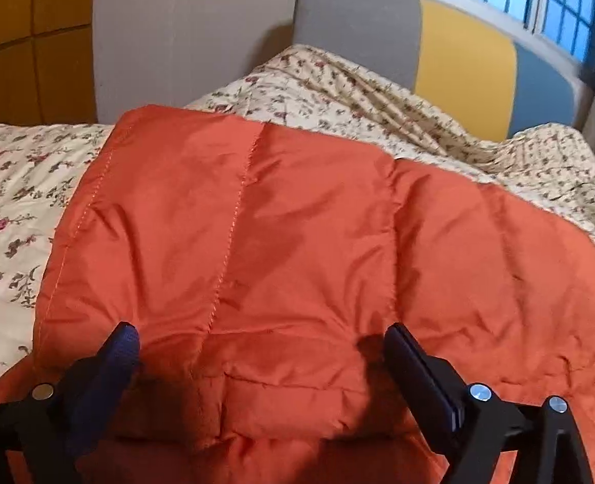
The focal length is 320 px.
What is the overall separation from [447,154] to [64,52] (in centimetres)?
146.4

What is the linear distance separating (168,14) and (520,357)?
4.672 feet

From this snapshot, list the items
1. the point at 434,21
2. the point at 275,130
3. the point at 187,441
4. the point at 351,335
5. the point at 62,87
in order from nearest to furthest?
the point at 187,441
the point at 351,335
the point at 275,130
the point at 434,21
the point at 62,87

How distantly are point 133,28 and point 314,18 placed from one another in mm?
829

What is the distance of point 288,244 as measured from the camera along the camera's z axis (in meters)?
0.125

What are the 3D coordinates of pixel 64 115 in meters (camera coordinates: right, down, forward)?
(-0.965, -0.544, 0.991)

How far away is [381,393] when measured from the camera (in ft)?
0.328

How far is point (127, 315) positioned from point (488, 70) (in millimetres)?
1108

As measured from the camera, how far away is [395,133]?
0.838m

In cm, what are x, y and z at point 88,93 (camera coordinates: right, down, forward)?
(-95.1, -70.1, 111.5)

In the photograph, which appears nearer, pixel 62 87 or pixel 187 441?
pixel 187 441

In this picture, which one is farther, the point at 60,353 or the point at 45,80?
the point at 45,80

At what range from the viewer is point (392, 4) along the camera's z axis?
2.346ft

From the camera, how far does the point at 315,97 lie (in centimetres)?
77.4

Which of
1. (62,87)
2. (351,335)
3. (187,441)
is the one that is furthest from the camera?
(62,87)

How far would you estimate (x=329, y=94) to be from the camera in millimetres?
802

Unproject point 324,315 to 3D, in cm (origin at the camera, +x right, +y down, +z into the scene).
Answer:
(1.0, 2.6, 11.3)

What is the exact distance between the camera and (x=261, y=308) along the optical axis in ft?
0.358

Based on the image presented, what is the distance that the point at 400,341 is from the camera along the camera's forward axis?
0.325 feet

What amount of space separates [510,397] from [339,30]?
931mm

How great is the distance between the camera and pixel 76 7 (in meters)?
0.788

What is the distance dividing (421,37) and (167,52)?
978 millimetres
